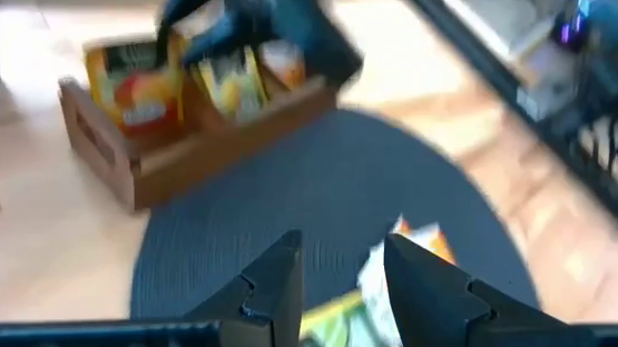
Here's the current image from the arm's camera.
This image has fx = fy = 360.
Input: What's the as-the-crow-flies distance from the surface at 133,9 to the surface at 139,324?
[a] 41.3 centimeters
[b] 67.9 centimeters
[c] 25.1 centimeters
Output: [a]
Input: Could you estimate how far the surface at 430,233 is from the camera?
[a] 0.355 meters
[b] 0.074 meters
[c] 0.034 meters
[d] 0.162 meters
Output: [a]
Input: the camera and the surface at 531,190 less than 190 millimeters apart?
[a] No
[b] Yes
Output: [a]
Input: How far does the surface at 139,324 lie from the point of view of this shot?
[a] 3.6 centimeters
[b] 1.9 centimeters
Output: [a]
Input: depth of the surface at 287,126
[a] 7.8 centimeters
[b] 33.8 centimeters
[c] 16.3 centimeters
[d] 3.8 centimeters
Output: [b]
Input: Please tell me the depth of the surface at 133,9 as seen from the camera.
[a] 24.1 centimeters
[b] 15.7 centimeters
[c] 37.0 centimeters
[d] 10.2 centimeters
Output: [c]
